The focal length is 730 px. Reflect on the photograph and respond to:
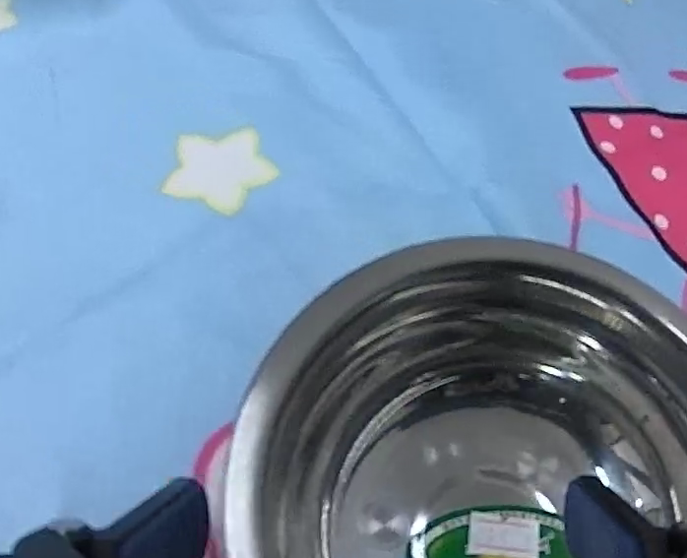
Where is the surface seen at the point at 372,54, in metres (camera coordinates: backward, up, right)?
(-0.291, 0.092, 0.011)

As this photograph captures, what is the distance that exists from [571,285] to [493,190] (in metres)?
0.100

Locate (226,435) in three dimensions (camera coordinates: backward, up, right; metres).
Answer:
(-0.198, -0.043, -0.033)

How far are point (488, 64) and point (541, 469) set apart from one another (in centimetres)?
18.9

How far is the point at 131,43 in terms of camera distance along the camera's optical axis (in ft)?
0.895

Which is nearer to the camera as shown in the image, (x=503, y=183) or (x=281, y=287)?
(x=281, y=287)

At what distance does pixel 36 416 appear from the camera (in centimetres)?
19.0

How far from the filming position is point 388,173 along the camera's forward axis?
258 millimetres

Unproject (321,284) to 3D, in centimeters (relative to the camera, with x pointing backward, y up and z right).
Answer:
(-22.8, -0.2, -0.7)

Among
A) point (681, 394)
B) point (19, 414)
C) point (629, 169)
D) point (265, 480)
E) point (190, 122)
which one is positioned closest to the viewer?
point (265, 480)

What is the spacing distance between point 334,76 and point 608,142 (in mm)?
117

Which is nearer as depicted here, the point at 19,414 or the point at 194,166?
the point at 19,414

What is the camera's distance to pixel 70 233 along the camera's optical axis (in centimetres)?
22.3

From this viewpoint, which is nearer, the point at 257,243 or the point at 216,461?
the point at 216,461

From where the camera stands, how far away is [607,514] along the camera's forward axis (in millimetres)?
111

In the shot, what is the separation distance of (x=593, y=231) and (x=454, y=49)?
0.102 m

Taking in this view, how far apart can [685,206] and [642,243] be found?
36 millimetres

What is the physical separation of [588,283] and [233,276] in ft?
0.356

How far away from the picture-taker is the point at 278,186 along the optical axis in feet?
0.810

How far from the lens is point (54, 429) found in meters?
0.190

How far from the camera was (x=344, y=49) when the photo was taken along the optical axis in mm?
290

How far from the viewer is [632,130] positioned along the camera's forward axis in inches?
11.73

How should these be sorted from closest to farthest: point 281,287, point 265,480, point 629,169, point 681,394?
point 265,480, point 681,394, point 281,287, point 629,169
